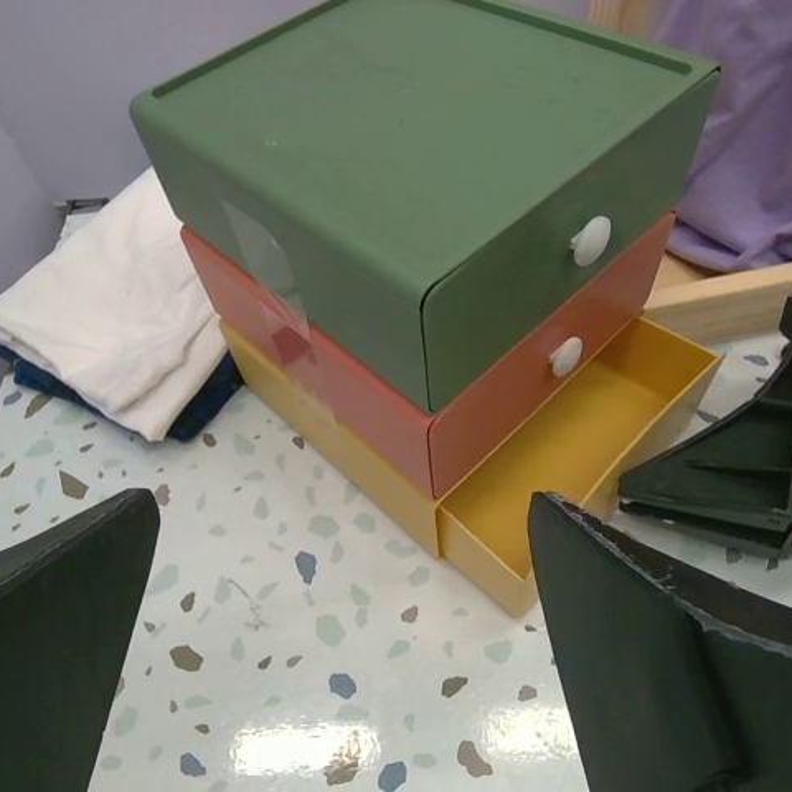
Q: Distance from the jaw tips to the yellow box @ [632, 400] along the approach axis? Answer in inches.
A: 8.1 in
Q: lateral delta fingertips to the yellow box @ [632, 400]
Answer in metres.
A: right 0.181 m
